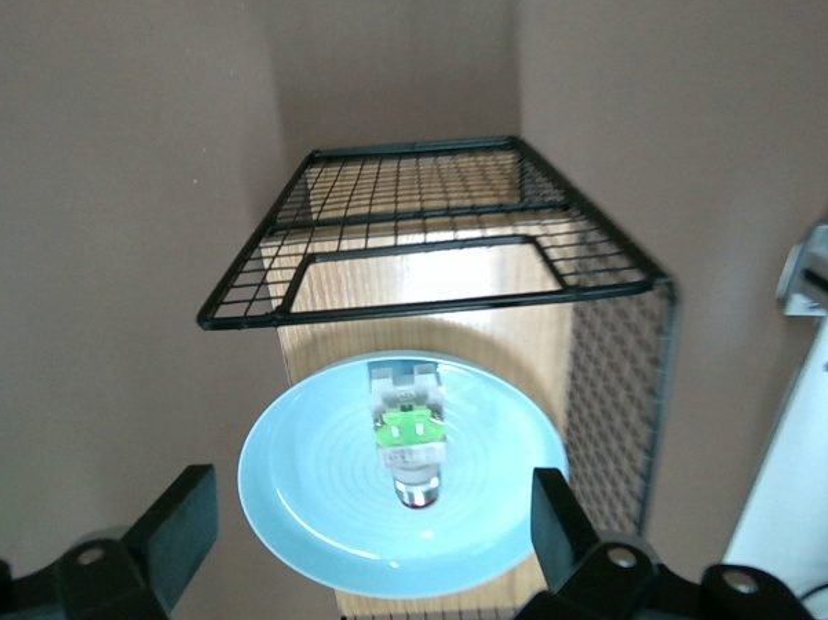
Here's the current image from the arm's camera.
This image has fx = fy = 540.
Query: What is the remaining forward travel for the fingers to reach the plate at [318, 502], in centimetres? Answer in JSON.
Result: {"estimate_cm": 15.9}
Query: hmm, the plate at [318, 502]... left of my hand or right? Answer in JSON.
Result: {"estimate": "left"}
